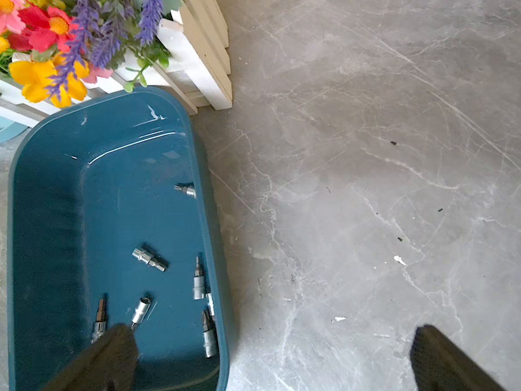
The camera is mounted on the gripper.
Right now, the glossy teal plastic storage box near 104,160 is 28 cm from the gripper tips.
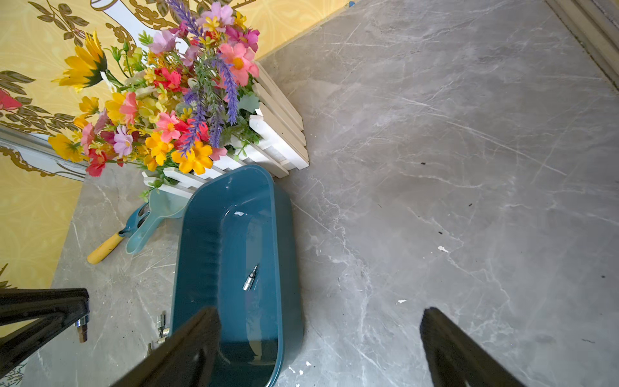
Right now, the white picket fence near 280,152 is 23 cm from the gripper tips.
